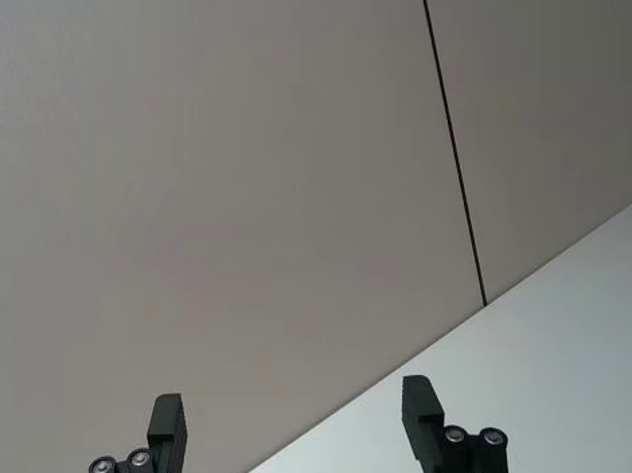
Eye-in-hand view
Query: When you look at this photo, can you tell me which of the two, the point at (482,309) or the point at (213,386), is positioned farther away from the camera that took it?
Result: The point at (482,309).
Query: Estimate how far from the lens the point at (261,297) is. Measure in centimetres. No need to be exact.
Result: 39cm.
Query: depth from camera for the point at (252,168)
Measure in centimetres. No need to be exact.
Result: 38cm.
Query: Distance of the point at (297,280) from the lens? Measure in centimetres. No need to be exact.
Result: 41cm.
